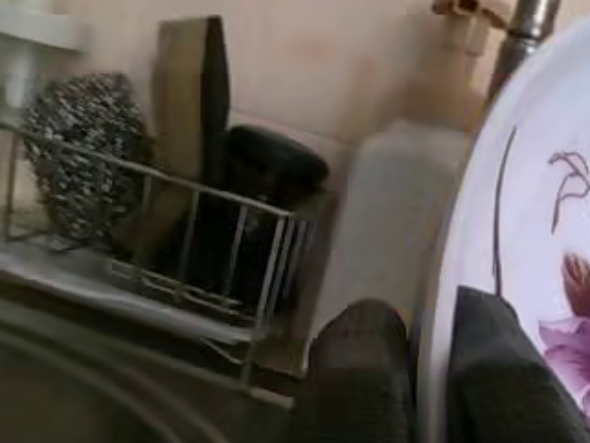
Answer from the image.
Question: Does the spot at pixel 561,425 sit beyond the 9.8 centimeters mark from the camera? (Y/N)
Answer: N

Question: Does the spot at pixel 554,285 sit beyond the 26 centimeters mark from the camera? (Y/N)
Answer: N

Question: Does the spot at pixel 543,333 sit beyond the 8 centimeters mark from the camera? (Y/N)
Answer: Y

Question: Does the spot at pixel 6,26 sit beyond the 85 centimeters mark from the camera? (Y/N)
Answer: N

Question: Does the spot at pixel 315,89 sit beyond the 25 centimeters mark from the camera? (Y/N)
Answer: Y

Question: Does the spot at pixel 388,50 sit beyond the 75 centimeters mark from the camera? (Y/N)
Answer: N

